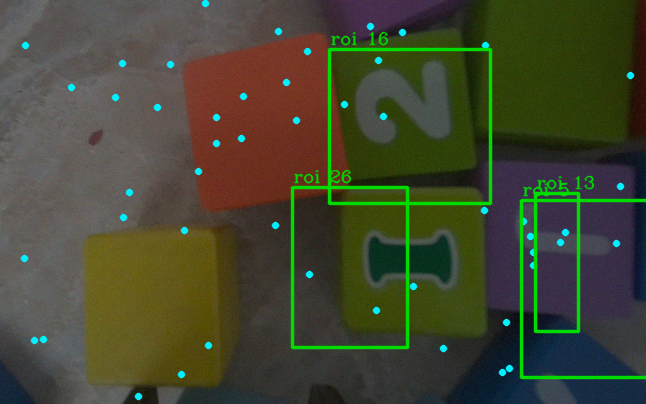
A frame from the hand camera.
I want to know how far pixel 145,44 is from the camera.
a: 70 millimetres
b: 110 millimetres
b
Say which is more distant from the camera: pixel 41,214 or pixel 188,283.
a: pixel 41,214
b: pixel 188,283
a
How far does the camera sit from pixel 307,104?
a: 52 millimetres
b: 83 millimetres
b
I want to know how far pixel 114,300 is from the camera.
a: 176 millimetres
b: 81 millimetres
b
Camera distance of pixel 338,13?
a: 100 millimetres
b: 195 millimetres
a
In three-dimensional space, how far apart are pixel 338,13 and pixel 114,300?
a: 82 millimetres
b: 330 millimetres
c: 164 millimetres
a
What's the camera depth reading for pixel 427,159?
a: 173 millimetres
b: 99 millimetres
b
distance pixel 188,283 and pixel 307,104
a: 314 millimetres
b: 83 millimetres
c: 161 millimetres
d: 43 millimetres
d
